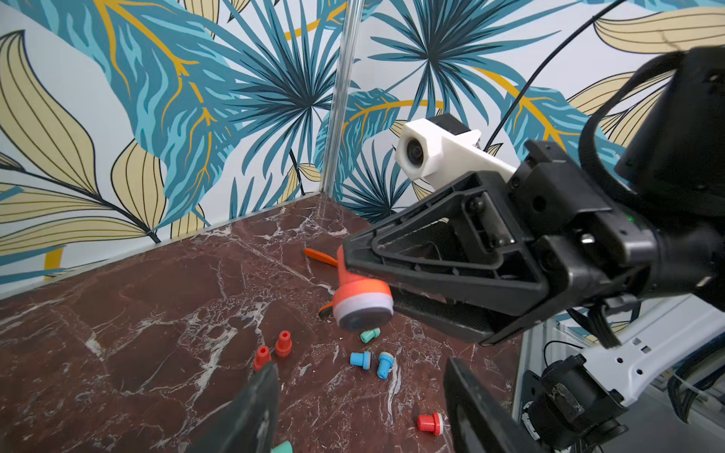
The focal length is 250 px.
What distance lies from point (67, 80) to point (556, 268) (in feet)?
2.020

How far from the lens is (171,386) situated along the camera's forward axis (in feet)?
1.151

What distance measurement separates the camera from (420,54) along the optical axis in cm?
65.6

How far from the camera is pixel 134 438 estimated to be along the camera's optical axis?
0.990 feet

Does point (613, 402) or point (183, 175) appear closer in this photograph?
point (613, 402)

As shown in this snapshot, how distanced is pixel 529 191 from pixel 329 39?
0.782 m

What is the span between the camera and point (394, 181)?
0.812m

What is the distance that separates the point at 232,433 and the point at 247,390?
0.53 inches

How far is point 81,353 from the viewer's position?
35.6 centimetres

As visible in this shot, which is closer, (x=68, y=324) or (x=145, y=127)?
(x=68, y=324)

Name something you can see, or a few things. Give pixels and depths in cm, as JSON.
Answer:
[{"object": "red stamp", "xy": [363, 298], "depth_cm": 10.2}]

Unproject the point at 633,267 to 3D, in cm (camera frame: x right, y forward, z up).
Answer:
(9.5, 8.9, -1.4)

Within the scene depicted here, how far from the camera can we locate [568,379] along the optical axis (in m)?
0.350

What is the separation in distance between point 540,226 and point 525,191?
0.016m

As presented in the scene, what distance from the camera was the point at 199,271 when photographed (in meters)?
0.515

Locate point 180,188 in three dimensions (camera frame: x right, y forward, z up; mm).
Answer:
(-404, 564, 77)

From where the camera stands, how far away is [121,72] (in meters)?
0.414

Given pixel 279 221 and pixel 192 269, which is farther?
pixel 279 221
